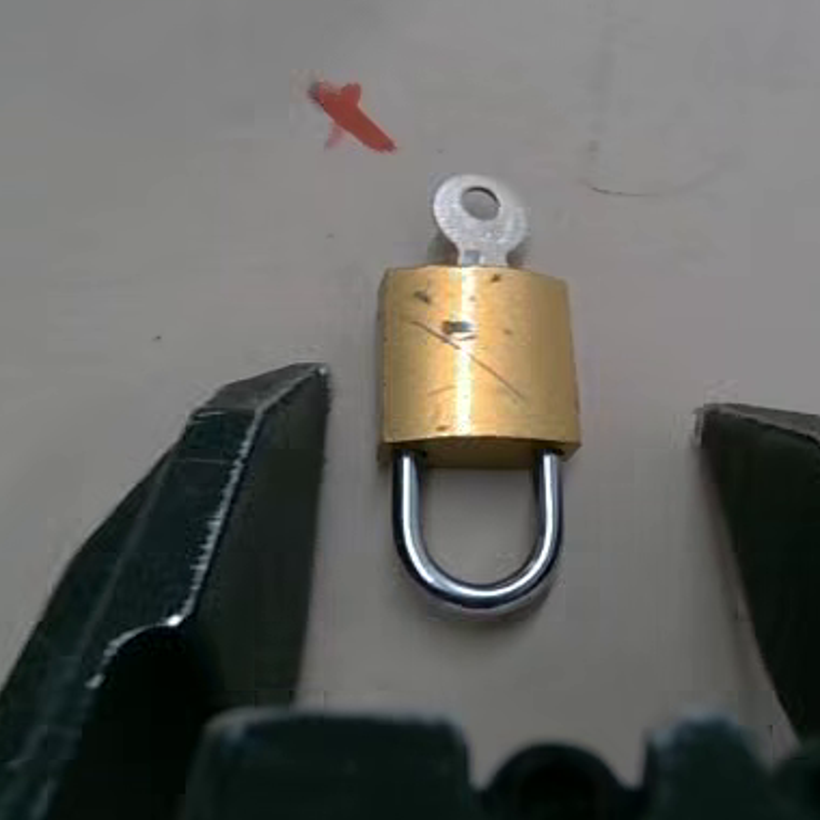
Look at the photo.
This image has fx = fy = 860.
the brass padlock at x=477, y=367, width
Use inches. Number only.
0.9
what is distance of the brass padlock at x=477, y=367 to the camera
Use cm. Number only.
9.8
